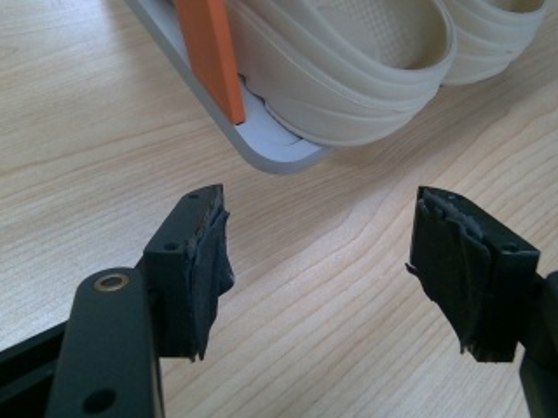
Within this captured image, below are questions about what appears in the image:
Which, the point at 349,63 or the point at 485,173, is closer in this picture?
the point at 349,63

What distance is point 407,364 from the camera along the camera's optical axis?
168 mm

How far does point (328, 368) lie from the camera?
159mm

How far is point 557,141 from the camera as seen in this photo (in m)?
0.262

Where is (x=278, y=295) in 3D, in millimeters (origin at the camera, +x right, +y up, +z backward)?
(0, -38, -166)

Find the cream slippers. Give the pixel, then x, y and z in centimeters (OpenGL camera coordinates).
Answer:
(349, 70), at (2.8, 5.6, -15.1)

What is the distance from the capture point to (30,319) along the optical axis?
138mm

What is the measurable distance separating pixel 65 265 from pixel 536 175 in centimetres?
27.2

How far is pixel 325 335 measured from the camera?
6.45 inches

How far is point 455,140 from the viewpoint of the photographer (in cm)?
23.6

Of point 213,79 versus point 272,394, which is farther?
point 213,79

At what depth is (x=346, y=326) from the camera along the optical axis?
6.62 inches

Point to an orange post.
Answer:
(213,53)

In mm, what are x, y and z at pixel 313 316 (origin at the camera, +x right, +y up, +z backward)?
(15, -47, -166)

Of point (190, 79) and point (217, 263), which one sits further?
point (190, 79)

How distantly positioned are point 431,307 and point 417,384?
0.037 meters

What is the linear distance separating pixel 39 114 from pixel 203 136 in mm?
73

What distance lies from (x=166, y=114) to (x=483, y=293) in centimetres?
16.2

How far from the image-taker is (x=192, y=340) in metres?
0.076
